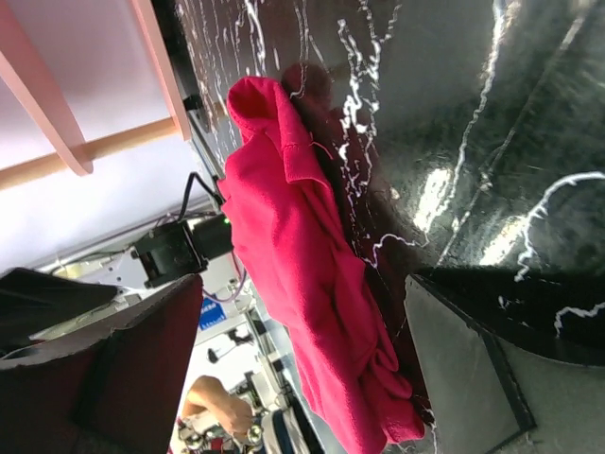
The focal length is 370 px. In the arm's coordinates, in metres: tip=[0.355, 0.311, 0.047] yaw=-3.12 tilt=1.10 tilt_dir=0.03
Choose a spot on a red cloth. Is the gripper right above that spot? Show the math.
Red cloth: at (301, 264)
Spot straight below the gripper: (383, 243)
Error right in the image: about -0.019 m
Error up in the image: about -0.021 m
Image right, in the arm's axes = (cos(yaw), sin(yaw)) = (cos(-3.12), sin(-3.12)) = (-1.000, -0.022)
Image up, in the arm's axes = (-sin(yaw), cos(yaw)) = (0.022, -1.000)
Move = error right * image right + error up * image up = -0.019 * (-1.000, -0.022) + (-0.021) * (0.022, -1.000) = (0.019, 0.021) m
Goal = tip + move = (0.355, 0.311) + (0.019, 0.021) = (0.374, 0.332) m
Distance to move = sqrt(0.019^2 + 0.021^2) = 0.028 m
Lined up (within 0.02 m)? 0.028 >= 0.02, so no
